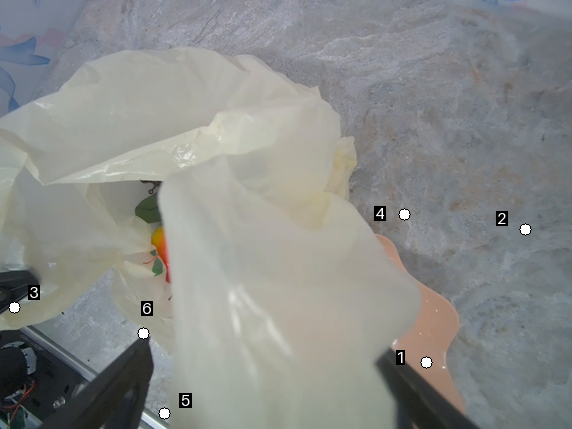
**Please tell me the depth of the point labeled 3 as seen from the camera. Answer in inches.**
About 5.7 inches

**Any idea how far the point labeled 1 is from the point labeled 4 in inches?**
About 6.7 inches

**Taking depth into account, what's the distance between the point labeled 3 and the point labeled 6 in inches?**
About 8.6 inches

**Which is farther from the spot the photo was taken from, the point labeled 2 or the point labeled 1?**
The point labeled 2

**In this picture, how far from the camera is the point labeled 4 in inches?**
About 14.0 inches

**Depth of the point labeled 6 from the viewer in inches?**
About 13.2 inches

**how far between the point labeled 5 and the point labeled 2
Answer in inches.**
About 21.1 inches

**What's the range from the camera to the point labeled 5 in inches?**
About 12.4 inches

